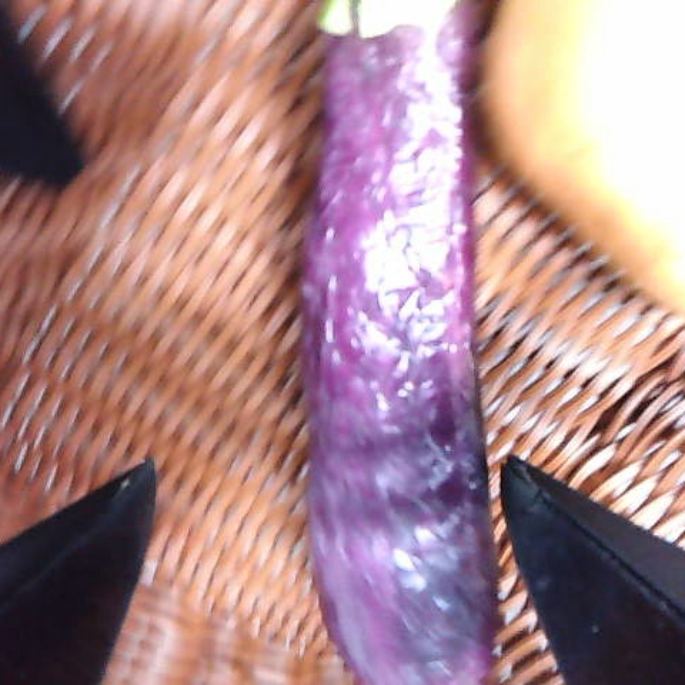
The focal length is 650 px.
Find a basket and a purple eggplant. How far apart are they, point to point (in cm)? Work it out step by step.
Basket: pixel (80, 331), depth ≈ 14.2 cm
Purple eggplant: pixel (397, 493), depth ≈ 10.0 cm
Gap across the image ≈ 7.0 cm
Depth gap = 14.2 − 10.0 = 4.2 cm
Distance = √(gap across the image² + depth gap²) = √(7.0² + 4.2²) = 8.2 cm
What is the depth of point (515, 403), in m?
0.139
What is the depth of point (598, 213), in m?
0.106
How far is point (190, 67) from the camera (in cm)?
12.0
